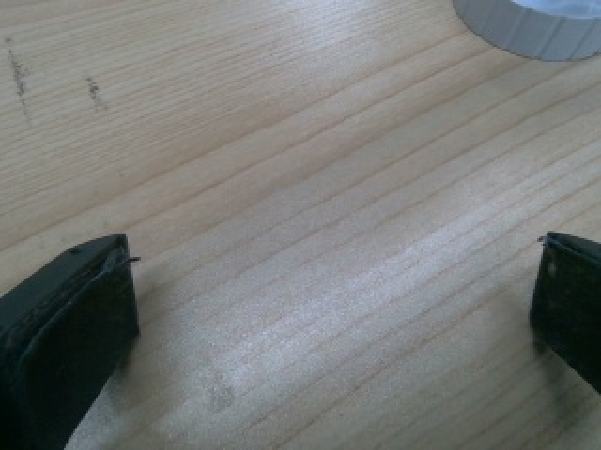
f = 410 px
Query: Which is the far one, point (151, 255) or point (519, 66)?
Result: Point (519, 66)
Query: I want to know how far point (539, 17) is from the camera. Write numbers in words.
Result: One hundred twenty-six millimetres
Query: How far back from the lens is point (224, 415)? Write numbers in words.
Result: Eighty-seven millimetres
Query: Distance of point (464, 42) from the lens? Write numbers in words.
Result: One hundred thirty-nine millimetres
Query: Point (138, 428) and point (203, 128): which is further from the camera?
Result: Point (203, 128)
